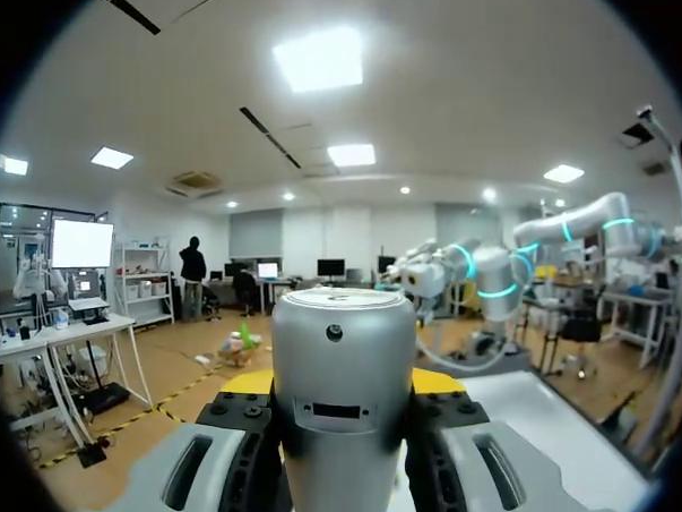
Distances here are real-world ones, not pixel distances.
Euclidean the point at [262, 125]–the point at [477, 323]	14 feet
proximity winner the point at [216, 154] vs the point at [262, 125]	the point at [262, 125]
camera-to-point at [171, 355] distance	8 feet
sensor-to-point at [477, 323] distance	12 feet
measured depth of the point at [321, 134]	9 feet
